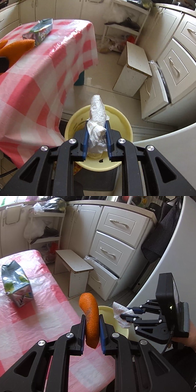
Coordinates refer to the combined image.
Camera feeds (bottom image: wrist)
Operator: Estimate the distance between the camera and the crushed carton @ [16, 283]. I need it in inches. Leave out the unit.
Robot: 5.3
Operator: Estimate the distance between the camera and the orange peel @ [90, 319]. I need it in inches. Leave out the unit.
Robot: 4.3
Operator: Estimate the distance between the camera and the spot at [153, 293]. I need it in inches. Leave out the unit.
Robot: 11.7
